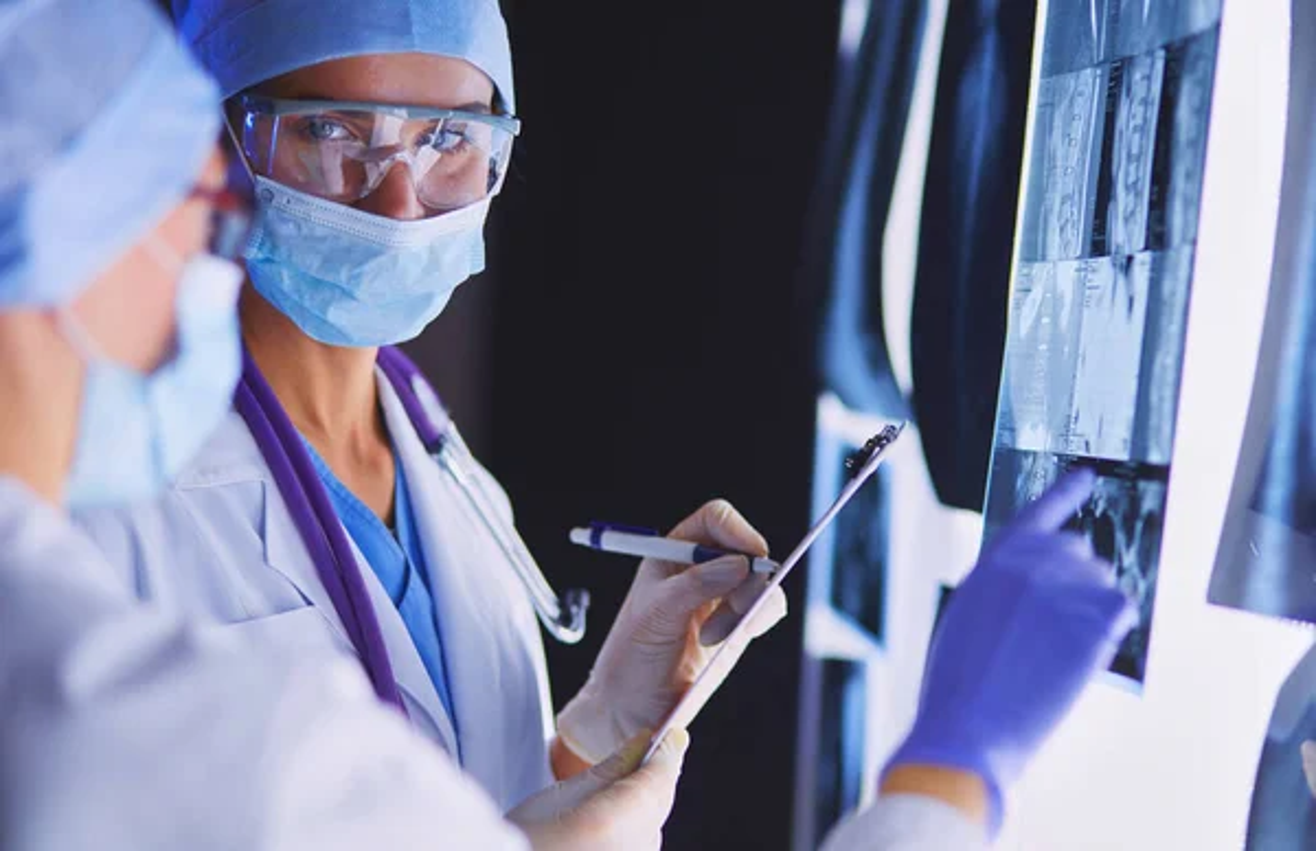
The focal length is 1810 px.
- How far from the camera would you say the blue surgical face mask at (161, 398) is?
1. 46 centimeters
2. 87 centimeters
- 2
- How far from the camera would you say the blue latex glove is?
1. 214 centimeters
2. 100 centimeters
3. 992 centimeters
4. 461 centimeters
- 2
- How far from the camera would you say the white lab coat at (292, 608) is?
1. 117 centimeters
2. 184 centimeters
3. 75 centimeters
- 1
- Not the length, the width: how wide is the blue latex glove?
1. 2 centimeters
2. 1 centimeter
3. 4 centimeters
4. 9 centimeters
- 4
